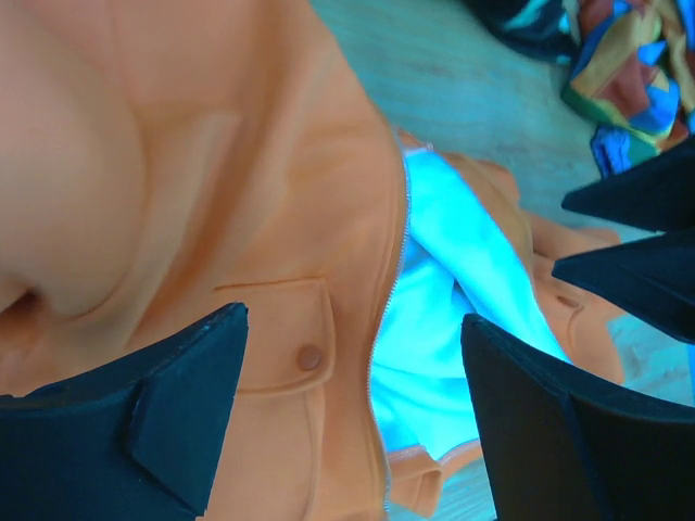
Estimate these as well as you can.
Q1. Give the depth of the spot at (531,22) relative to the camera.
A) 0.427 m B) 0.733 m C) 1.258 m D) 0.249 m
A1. A

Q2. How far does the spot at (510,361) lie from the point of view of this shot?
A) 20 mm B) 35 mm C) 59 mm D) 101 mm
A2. D

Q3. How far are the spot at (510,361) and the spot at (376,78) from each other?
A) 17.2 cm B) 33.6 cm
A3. B

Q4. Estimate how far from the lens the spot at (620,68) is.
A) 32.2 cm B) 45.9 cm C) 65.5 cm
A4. B

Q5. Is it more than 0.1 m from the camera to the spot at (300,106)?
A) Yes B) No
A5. A

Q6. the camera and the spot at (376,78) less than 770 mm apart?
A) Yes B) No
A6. A

